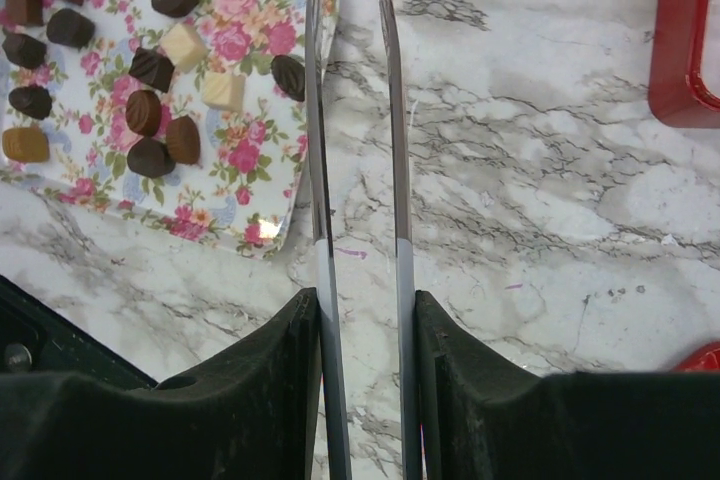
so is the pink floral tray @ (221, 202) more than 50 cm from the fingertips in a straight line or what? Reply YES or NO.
NO.

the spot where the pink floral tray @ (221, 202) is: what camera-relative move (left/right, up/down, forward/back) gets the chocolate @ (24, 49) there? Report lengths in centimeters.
Right by 16.2 cm, down by 12.5 cm, back by 0.3 cm.

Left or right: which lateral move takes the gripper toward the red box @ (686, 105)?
Right.

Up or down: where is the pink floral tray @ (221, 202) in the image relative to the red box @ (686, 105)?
Down.

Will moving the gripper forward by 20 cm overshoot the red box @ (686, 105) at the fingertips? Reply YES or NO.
YES.

